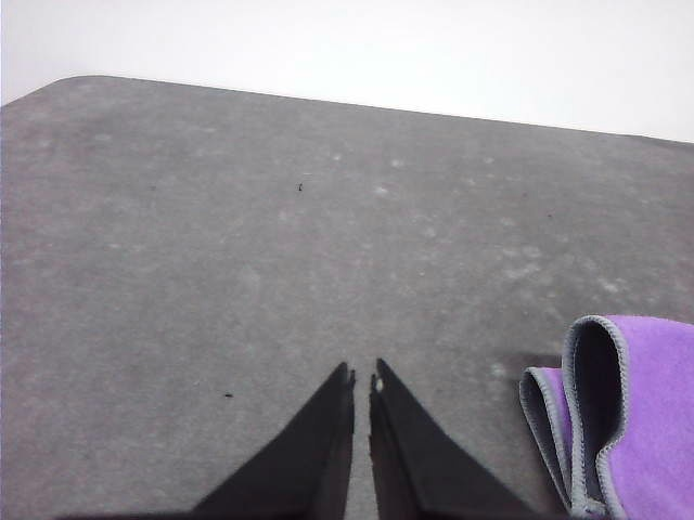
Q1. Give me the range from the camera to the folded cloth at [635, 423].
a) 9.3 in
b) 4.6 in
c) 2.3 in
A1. a) 9.3 in

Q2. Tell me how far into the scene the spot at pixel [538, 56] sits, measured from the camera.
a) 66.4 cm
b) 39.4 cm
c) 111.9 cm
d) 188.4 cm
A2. a) 66.4 cm

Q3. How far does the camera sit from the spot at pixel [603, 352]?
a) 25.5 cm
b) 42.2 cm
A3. a) 25.5 cm

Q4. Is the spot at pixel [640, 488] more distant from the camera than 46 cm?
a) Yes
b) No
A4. b) No

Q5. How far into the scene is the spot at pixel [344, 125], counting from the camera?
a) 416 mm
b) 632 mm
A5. b) 632 mm

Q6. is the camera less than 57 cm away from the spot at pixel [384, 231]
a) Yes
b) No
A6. a) Yes

